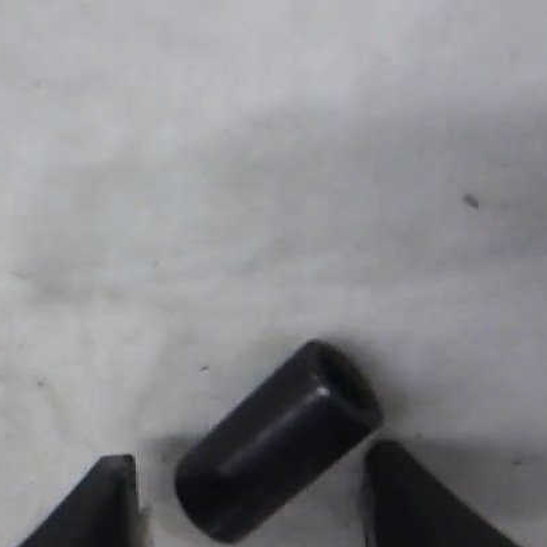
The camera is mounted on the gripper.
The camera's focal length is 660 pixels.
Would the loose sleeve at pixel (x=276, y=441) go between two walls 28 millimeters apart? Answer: Yes.
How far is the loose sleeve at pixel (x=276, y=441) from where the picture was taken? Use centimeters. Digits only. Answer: 10.4
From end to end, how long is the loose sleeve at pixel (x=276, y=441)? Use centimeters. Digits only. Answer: 3.7
